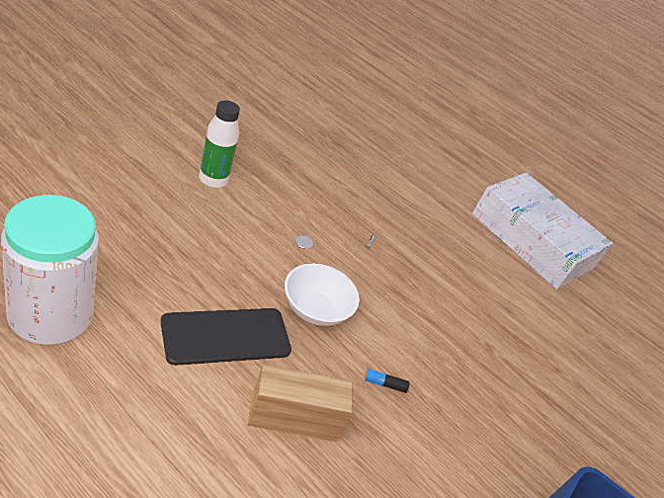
Input: what is distance of the spot at x=202, y=333 to the camera
A) 755mm
B) 1234mm
Output: A
Input: what is distance of the block @ x=300, y=403 to the camera
A) 669mm
B) 369mm
C) 112mm
D) 204mm
Output: A
Input: what is distance of the jar @ x=49, y=268 to the camera
A) 386mm
B) 619mm
Output: B
